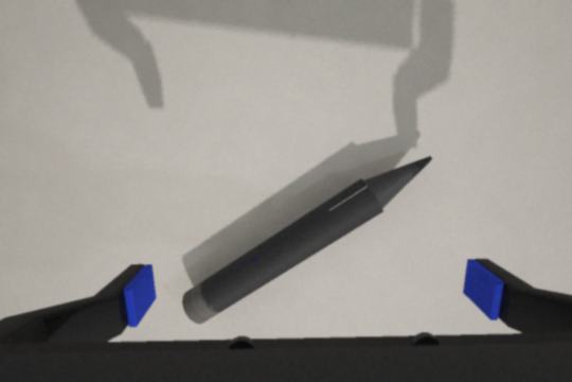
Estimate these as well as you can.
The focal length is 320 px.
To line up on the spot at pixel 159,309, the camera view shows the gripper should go down.
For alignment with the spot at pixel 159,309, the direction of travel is left.
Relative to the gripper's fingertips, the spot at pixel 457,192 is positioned 0.07 metres to the right, 0.02 metres up and 0.04 metres forward.
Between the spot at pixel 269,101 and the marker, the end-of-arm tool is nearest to the marker.
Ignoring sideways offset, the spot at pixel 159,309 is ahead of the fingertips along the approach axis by 0.06 metres.
